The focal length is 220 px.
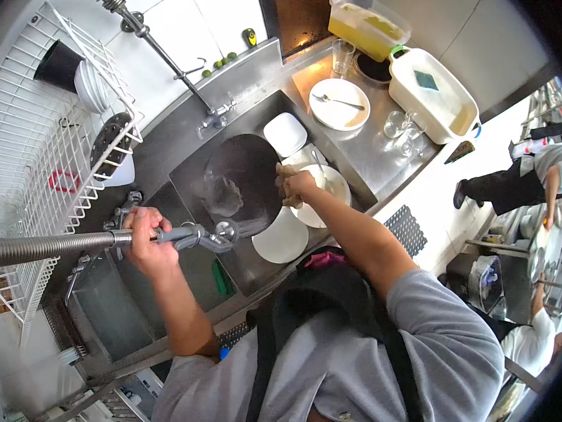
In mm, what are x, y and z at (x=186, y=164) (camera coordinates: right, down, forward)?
(-361, -182, 769)

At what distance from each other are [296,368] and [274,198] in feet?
2.038

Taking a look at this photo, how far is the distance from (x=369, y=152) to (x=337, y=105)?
213mm

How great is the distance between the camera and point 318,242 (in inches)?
33.31

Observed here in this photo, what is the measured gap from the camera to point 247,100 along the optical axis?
29.88 inches

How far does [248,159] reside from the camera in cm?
78.7

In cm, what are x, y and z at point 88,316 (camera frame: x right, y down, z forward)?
(-105.1, 59.2, 72.8)

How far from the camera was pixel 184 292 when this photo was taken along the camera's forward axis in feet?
1.075

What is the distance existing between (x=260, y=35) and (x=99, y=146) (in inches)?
23.94

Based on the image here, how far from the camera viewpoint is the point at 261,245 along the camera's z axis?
854mm

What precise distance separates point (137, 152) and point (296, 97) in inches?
25.30

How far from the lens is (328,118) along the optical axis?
0.706m

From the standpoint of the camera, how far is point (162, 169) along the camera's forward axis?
730 mm

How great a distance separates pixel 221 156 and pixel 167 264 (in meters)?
0.676

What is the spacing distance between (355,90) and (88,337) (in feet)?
5.940

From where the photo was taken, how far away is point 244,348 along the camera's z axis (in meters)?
0.280

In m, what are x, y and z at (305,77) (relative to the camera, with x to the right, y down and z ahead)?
(0.111, -0.534, 0.744)

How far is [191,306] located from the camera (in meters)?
0.339
